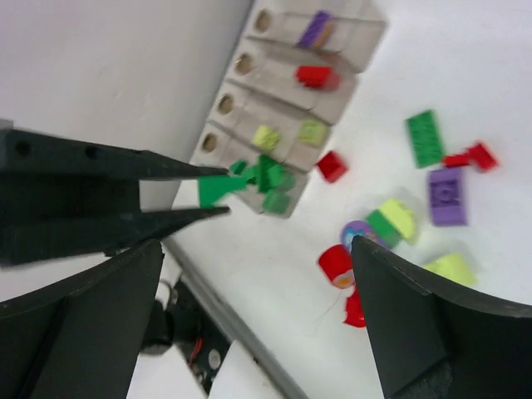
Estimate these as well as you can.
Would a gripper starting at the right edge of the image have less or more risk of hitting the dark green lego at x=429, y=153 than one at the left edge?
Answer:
More
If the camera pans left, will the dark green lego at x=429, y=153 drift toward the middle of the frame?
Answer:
No
